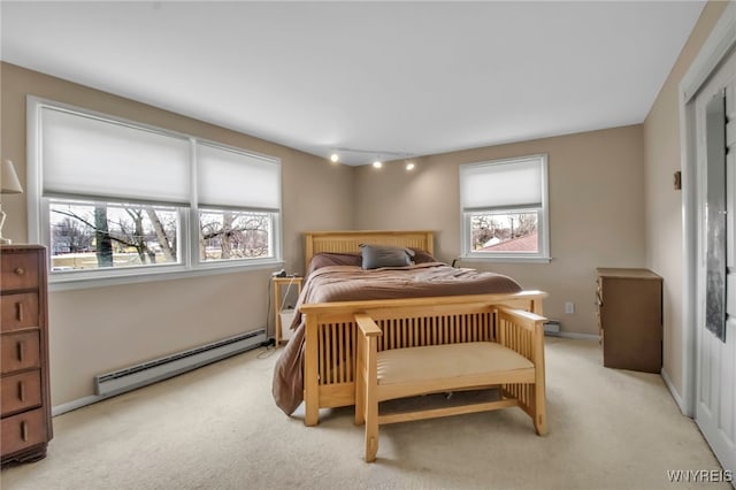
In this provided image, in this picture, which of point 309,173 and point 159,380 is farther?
point 309,173

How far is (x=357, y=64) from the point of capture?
2.10m

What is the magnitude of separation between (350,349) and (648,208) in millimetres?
3171

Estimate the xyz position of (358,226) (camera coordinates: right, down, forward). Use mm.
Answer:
(-151, -294, 4961)

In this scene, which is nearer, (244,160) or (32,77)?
(32,77)

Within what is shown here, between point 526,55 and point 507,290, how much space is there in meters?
1.54

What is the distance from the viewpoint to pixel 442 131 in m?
3.43

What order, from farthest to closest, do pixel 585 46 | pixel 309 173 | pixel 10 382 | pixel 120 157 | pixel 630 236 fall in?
1. pixel 309 173
2. pixel 630 236
3. pixel 120 157
4. pixel 585 46
5. pixel 10 382

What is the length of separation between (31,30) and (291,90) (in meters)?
1.42

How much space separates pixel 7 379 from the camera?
5.33 ft

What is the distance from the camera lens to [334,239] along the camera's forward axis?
4.19 meters

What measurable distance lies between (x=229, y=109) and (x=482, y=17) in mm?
2133

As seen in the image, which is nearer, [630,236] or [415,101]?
[415,101]

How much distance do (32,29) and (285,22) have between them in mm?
1358

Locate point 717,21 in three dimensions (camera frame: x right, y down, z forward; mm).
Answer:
(1620, -1038, 1486)

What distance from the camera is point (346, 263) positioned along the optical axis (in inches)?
150

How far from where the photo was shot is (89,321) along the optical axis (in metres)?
2.30

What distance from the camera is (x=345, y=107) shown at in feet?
9.14

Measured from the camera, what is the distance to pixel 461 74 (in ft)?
7.35

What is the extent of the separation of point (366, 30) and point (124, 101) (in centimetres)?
205

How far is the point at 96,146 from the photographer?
238cm

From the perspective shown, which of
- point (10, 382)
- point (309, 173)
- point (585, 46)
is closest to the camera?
point (10, 382)

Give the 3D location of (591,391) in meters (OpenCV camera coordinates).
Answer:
(1.63, 1.07, 2.34)
